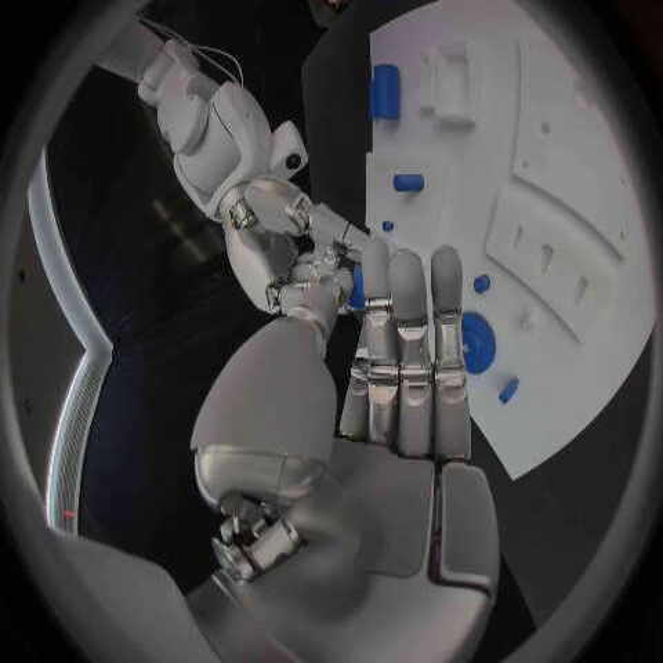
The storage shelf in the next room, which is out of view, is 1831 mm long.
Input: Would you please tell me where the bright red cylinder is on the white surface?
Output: The cylinder near the top of the white surface is blue, not red.
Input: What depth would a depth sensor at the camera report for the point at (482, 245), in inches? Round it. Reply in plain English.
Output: Around 6 inches.
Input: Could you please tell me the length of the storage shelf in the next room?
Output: 1831 mm
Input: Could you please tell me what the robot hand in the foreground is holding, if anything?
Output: Nothing that can be clearly seen
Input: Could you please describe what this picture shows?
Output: A fisheye view shows a grey robotic hand in the foreground, another robotic hand and arm behind it, and a white surface with blue and white parts on it.
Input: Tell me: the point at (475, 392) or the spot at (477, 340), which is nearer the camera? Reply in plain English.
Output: Should be the spot at (477, 340).
